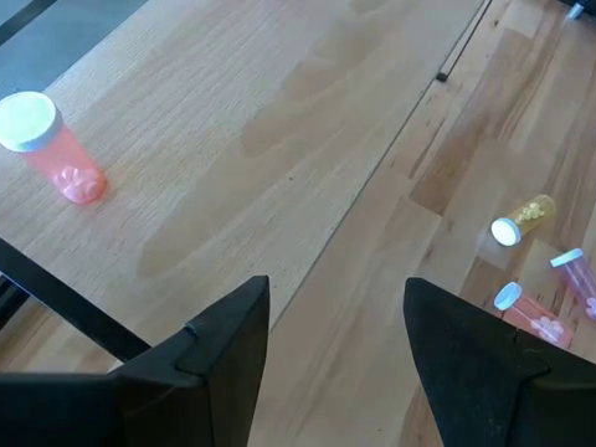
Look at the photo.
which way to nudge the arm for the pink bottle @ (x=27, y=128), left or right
left
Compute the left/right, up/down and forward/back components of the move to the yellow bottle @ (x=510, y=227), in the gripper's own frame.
right by 17.6cm, down by 7.2cm, forward by 25.2cm
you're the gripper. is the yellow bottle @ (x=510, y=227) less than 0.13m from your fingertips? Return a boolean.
false
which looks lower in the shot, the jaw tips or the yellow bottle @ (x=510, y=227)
the jaw tips
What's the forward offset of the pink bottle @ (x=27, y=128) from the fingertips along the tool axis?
7.0cm
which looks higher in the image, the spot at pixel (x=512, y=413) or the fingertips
the fingertips
